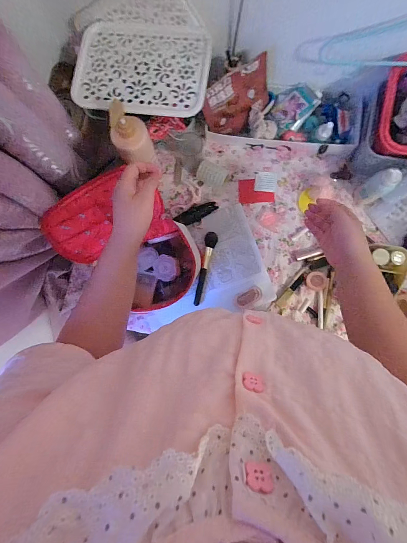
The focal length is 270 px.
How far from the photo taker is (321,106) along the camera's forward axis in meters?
0.591

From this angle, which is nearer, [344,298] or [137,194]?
[137,194]

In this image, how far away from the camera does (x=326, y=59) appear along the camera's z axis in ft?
1.774

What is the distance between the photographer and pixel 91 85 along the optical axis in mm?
474

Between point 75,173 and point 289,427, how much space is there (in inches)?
22.16

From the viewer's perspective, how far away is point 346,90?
561 mm

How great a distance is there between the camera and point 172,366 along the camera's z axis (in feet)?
0.717

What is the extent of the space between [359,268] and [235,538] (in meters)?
0.354

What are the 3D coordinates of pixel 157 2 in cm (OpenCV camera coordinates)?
(-7.5, -43.8, 43.7)

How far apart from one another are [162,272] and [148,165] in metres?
0.206

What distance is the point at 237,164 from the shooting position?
630 mm

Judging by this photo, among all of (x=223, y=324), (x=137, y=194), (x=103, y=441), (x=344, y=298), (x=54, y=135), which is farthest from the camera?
(x=54, y=135)

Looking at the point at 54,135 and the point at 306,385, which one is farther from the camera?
the point at 54,135

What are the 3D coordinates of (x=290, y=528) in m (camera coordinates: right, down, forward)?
(0.042, 0.124, 0.130)

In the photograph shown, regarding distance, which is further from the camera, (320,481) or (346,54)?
(346,54)

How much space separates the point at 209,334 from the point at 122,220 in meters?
0.197

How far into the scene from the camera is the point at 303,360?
219mm

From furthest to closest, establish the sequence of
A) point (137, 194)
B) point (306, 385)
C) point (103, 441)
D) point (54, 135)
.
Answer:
point (54, 135) > point (137, 194) > point (306, 385) > point (103, 441)

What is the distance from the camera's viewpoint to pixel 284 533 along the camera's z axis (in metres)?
0.128

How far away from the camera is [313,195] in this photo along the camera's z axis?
23.59 inches

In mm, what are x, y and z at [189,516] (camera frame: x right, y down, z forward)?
(-7, 122, 134)

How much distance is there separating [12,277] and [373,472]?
583 millimetres

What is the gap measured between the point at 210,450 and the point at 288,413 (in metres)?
0.057
